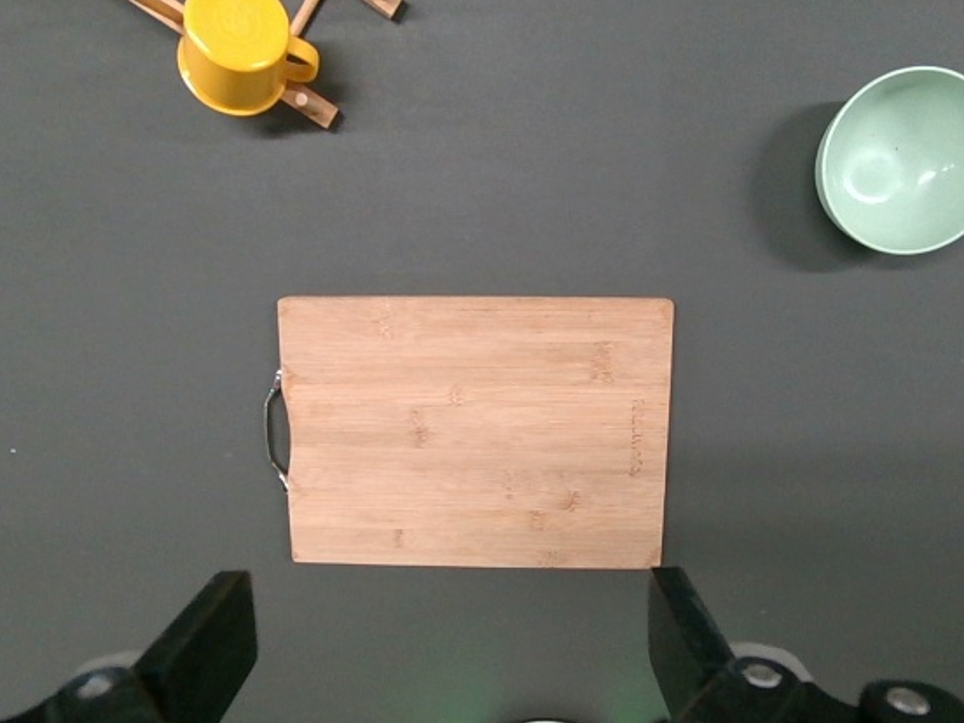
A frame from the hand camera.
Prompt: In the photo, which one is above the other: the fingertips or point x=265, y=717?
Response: The fingertips appear above point x=265, y=717 in the photo.

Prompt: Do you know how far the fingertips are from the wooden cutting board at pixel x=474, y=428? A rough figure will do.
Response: The distance separating the wooden cutting board at pixel x=474, y=428 from the fingertips is 0.42 meters.

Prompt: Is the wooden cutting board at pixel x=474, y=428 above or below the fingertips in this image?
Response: In the image, the wooden cutting board at pixel x=474, y=428 is above the fingertips.

